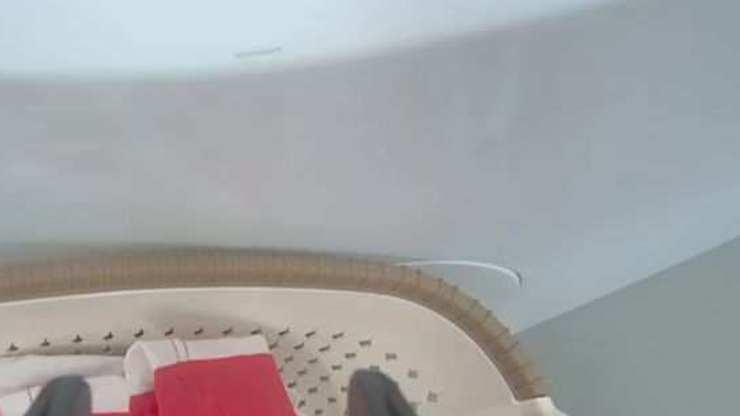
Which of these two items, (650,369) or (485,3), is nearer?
(485,3)

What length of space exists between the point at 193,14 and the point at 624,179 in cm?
16.1

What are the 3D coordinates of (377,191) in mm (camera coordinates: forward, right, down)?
(221, 2, -5)

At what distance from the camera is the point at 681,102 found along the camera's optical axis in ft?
0.66

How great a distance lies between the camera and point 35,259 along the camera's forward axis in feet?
0.74

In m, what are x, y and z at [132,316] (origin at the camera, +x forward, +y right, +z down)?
(0.234, -0.088, 0.040)

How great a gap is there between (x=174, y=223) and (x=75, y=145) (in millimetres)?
59

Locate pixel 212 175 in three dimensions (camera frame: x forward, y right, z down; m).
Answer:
(0.191, -0.046, -0.010)

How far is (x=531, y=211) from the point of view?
26.0 cm

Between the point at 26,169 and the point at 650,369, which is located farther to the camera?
the point at 650,369

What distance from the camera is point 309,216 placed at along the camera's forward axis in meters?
0.23

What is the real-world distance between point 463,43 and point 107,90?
8.0 cm

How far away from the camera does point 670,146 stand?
0.23 metres

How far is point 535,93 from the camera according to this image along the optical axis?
0.594 feet

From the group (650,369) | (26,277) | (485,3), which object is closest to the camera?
(485,3)

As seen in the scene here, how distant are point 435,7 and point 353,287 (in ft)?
0.42

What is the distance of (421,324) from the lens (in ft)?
0.83

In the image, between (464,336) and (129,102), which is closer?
(129,102)

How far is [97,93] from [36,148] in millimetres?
31

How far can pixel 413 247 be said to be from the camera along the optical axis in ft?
0.91

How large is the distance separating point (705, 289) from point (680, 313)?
37 mm

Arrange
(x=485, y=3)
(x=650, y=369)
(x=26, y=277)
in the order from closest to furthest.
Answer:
1. (x=485, y=3)
2. (x=26, y=277)
3. (x=650, y=369)

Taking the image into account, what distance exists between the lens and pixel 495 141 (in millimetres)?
203
